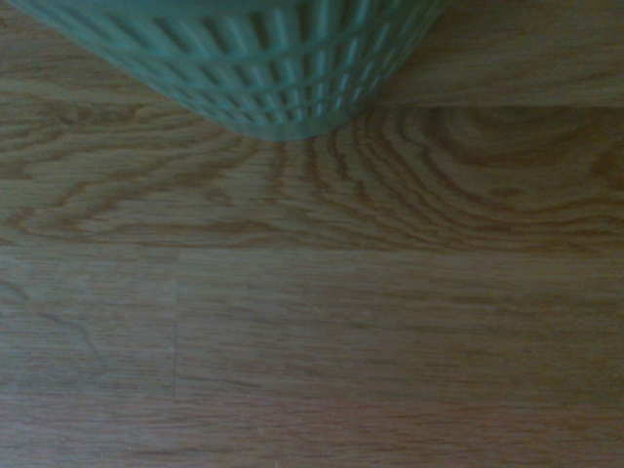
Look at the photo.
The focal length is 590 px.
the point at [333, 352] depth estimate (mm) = 206
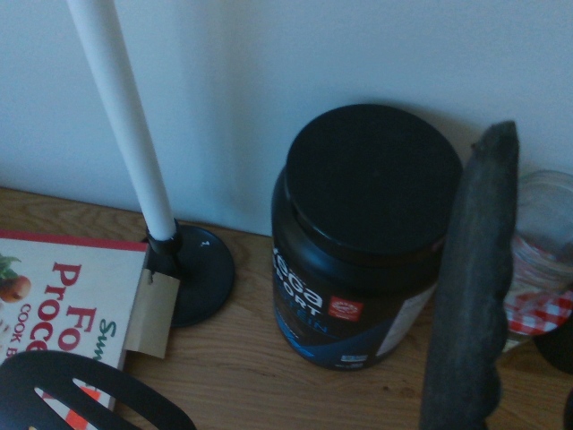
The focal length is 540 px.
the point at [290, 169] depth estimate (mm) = 327
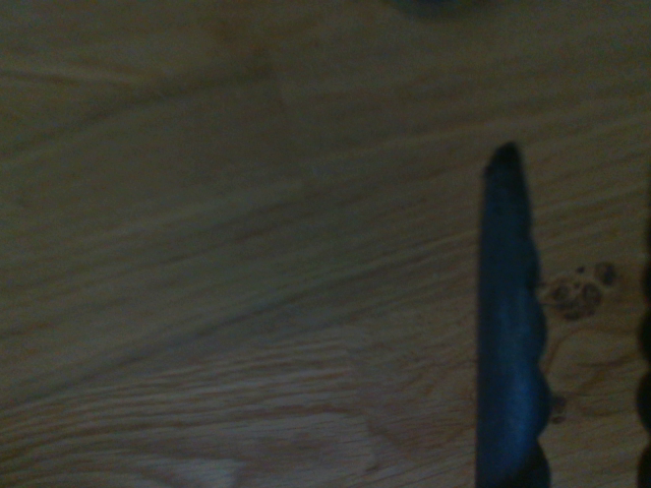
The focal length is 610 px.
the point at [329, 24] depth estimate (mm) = 234
